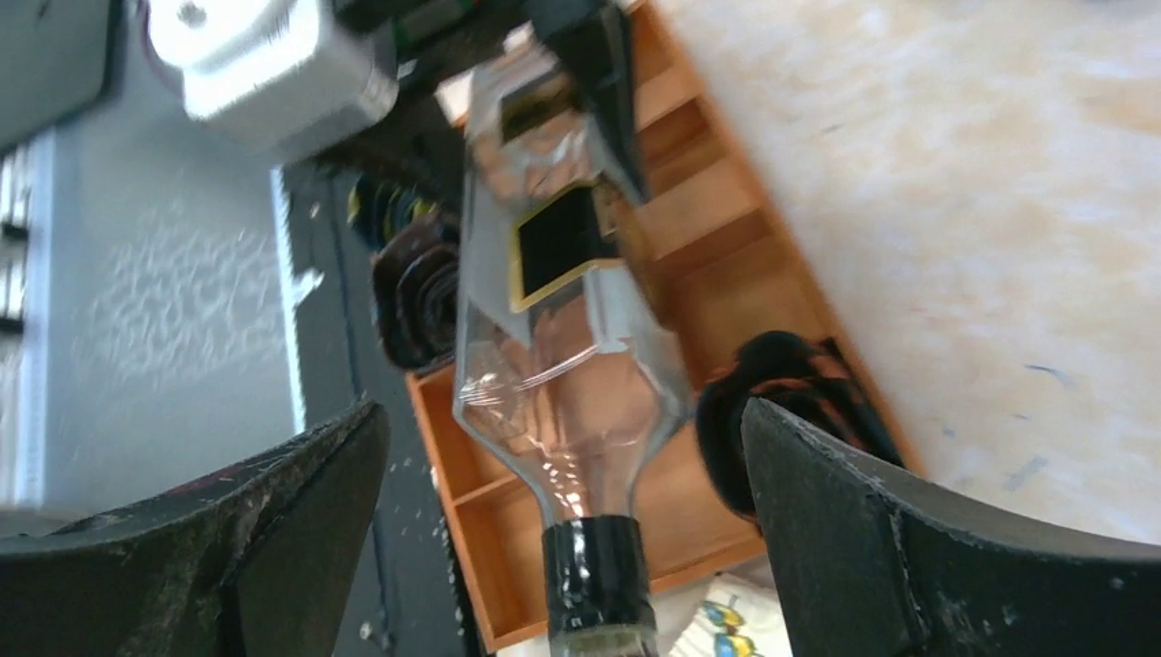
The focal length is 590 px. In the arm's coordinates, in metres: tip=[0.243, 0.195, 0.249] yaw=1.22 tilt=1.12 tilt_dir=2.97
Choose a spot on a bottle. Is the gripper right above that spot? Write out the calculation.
Bottle: pixel (574, 396)
Spot straight below the gripper: (615, 425)
Gap right in the image ~ -0.012 m
Gap up in the image ~ 0.009 m
Image right, in the arm's axes = (cos(yaw), sin(yaw)) = (cos(1.22), sin(1.22)) = (0.344, 0.939)
Image up, in the arm's axes = (-sin(yaw), cos(yaw)) = (-0.939, 0.344)
Move = gap right * image right + gap up * image up = -0.012 * (0.344, 0.939) + 0.009 * (-0.939, 0.344) = (-0.013, -0.008) m
New position = tip + move = (0.243, 0.195) + (-0.013, -0.008) = (0.230, 0.187) m
Length of the move = sqrt((-0.013)**2 + (-0.008)**2) = 0.015 m
Lined up (within 0.02 m)? 0.015 < 0.02, so yes
